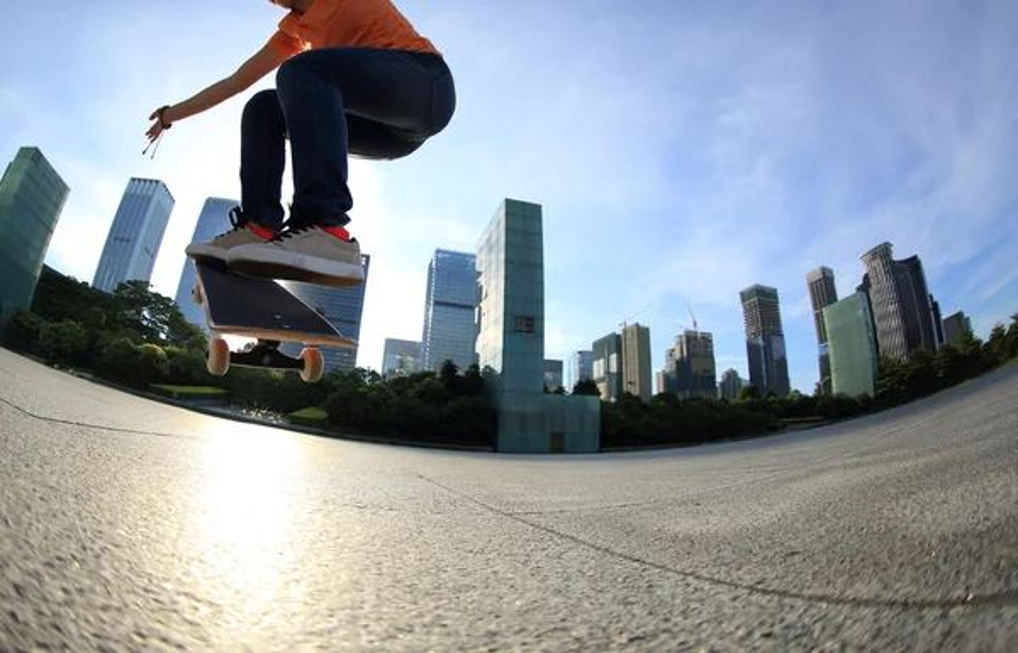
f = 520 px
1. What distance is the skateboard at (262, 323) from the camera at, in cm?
114 cm
